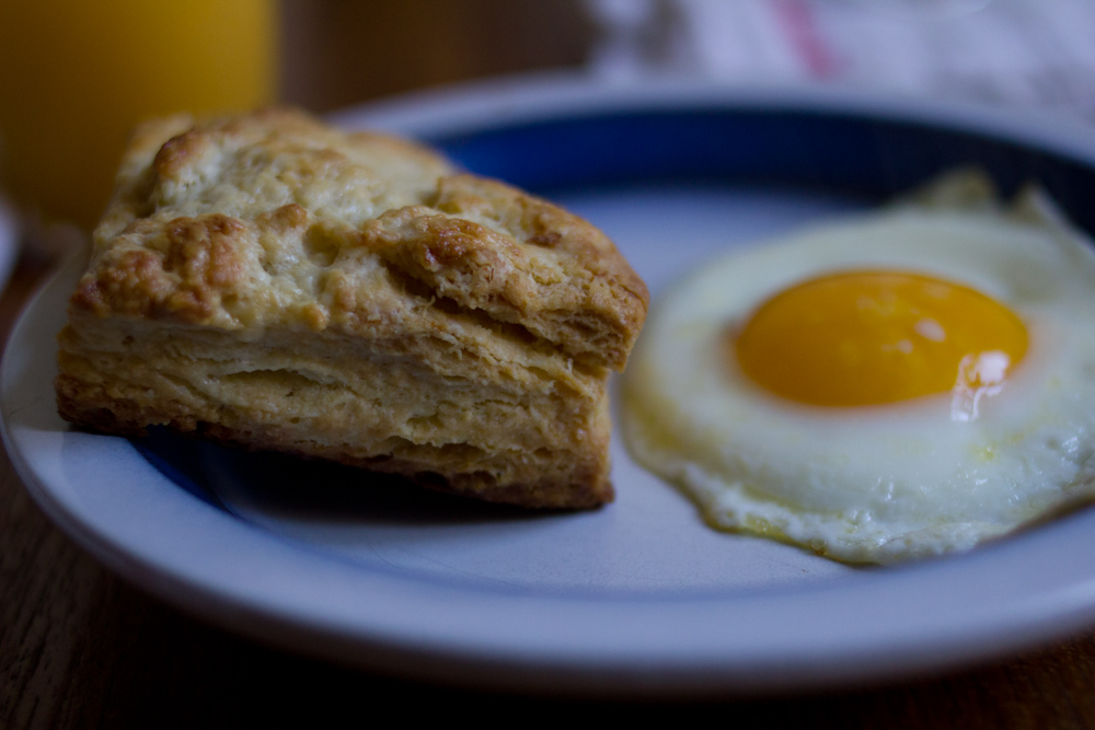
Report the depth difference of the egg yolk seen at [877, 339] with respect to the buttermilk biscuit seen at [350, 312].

3.4 cm

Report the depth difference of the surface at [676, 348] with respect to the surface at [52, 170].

-5.3 cm

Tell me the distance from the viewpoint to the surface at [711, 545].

17.2 cm

